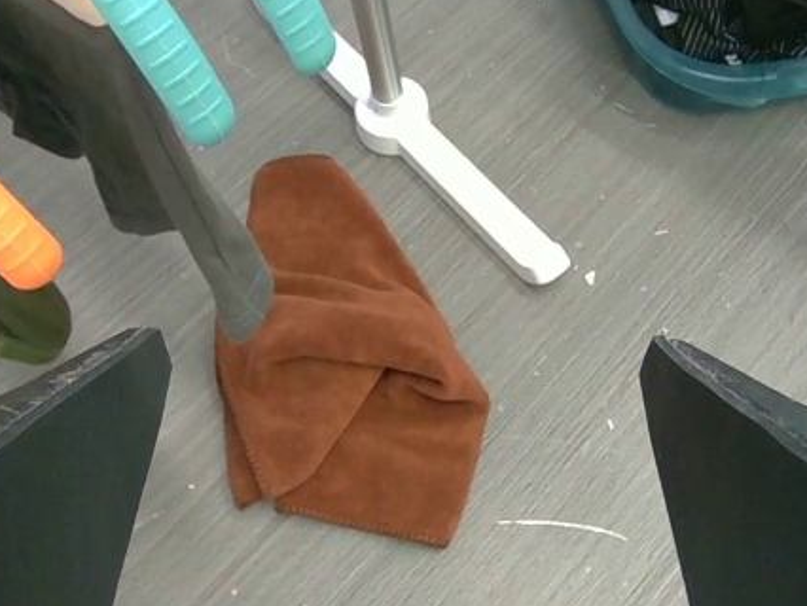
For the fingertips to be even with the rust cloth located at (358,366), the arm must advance 19.9 cm.
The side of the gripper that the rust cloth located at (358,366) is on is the left.
